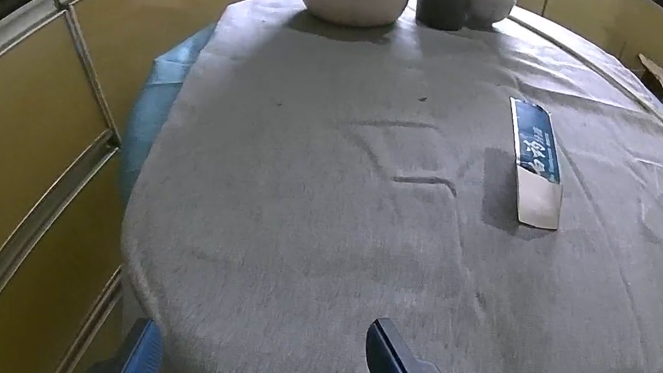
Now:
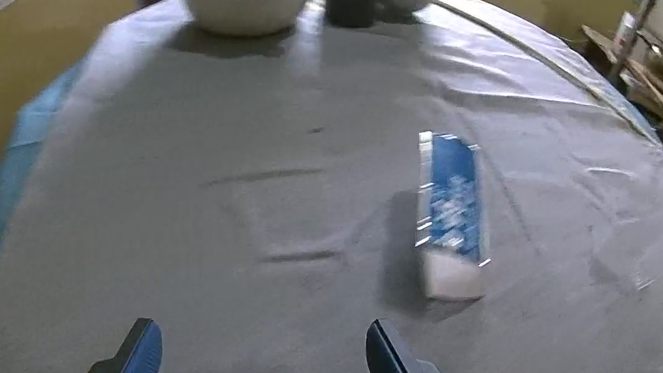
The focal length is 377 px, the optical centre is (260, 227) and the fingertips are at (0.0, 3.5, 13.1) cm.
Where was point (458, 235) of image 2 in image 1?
[544, 164]
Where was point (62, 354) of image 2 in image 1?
[210, 239]
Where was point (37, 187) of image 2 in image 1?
[180, 114]
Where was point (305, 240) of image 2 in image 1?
[422, 169]
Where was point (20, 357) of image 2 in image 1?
[166, 239]
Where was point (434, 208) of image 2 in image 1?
[525, 145]
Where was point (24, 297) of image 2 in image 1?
[173, 192]
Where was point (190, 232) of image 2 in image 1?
[329, 155]
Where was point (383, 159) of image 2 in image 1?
[476, 124]
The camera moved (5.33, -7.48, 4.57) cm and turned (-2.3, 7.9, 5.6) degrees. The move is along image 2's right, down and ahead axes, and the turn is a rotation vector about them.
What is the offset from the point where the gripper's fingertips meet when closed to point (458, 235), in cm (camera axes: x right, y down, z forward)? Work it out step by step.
Same point in image 1: (544, 164)
Lens distortion: too large to triangulate
Depth by eye ≈ 18.1 cm
Right of the camera ≈ 10.5 cm
Down from the camera ≈ 0.5 cm
Offset = (right, down, depth) - fingertips = (10.5, 0.5, 18.1) - (0.0, 3.5, 13.1) = (10.5, -3.0, 5.0) cm
Is that point where the fingertips would close? no
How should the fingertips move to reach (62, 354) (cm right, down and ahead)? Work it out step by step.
Same point in image 1: (210, 239)
Lens distortion: too large to triangulate
Depth by eye ≈ 19.4 cm
Right of the camera ≈ -11.8 cm
Down from the camera ≈ 7.6 cm
Offset = (right, down, depth) - fingertips = (-11.8, 7.6, 19.4) - (0.0, 3.5, 13.1) = (-11.8, 4.1, 6.3) cm
Is that point where the fingertips would close? no
